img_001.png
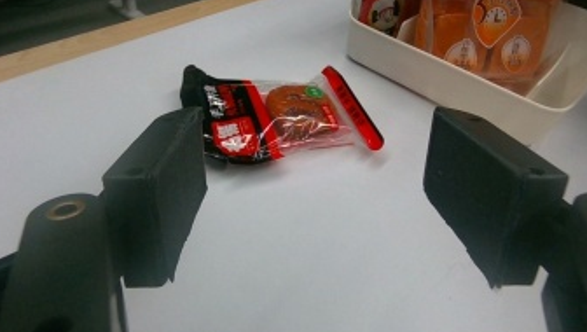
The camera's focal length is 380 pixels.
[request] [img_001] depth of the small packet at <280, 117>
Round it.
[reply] Roughly 12 inches from the viewpoint.
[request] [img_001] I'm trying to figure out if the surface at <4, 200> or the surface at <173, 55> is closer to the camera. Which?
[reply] The surface at <4, 200> is nearer.
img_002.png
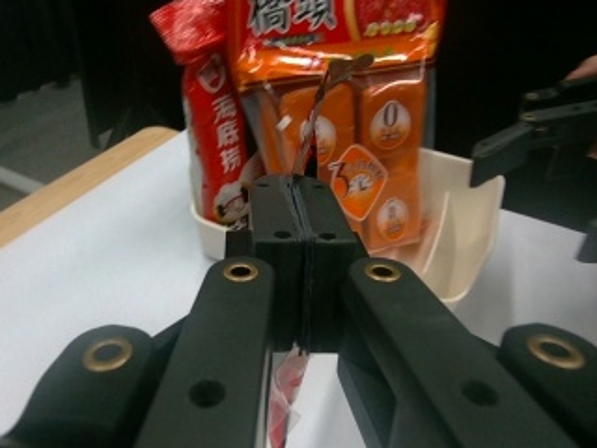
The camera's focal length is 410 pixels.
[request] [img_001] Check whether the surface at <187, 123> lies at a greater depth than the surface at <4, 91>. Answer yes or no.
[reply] No
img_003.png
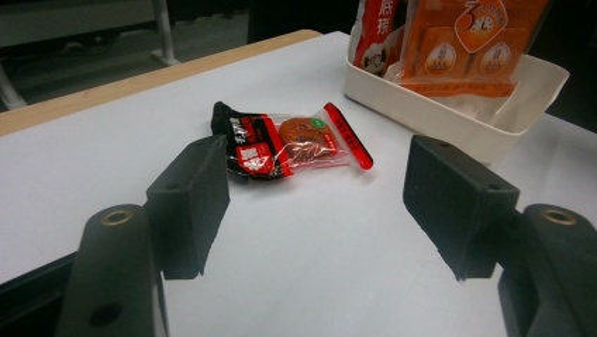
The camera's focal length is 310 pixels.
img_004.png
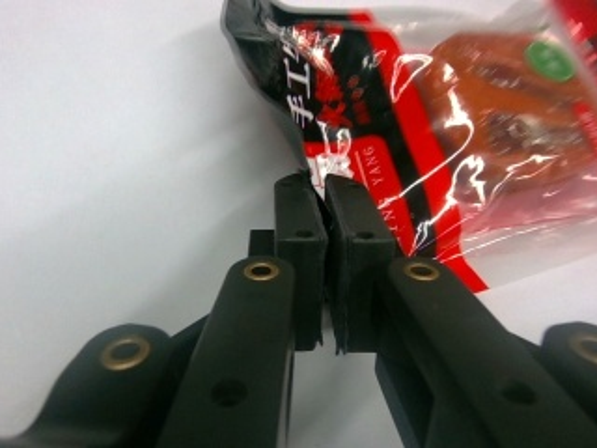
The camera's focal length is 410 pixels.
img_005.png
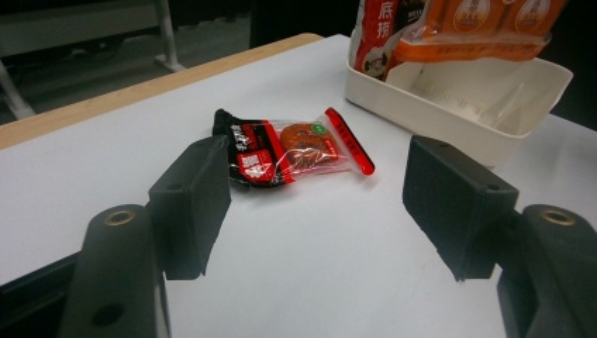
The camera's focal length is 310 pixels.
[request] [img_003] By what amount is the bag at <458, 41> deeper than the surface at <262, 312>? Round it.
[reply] Depth difference is 6 inches.
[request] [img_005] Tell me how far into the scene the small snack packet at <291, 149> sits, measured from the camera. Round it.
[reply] It's about 12 inches away.
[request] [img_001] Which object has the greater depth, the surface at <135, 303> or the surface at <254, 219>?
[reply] Farther: the surface at <254, 219>
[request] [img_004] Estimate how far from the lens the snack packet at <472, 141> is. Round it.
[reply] 5 inches, roughly.
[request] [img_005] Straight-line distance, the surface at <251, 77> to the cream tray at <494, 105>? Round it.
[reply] The distance is about 14 inches.
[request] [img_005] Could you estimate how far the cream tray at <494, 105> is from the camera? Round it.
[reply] It's about 16 inches away.
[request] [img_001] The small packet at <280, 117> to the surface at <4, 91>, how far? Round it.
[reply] Estimated: 9 inches.
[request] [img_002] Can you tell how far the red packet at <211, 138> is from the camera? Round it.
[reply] The camera is 11 inches from the red packet at <211, 138>.
